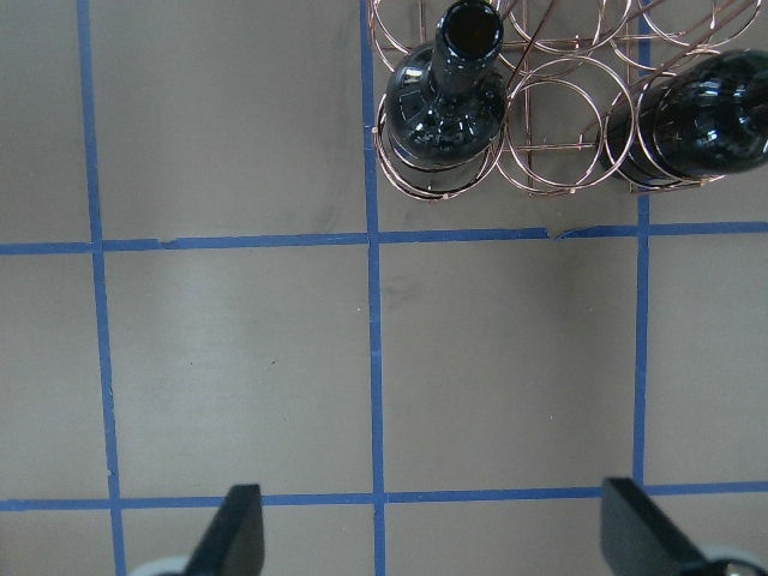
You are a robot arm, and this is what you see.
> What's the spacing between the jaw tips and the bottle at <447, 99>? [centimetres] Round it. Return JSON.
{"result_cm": 20}
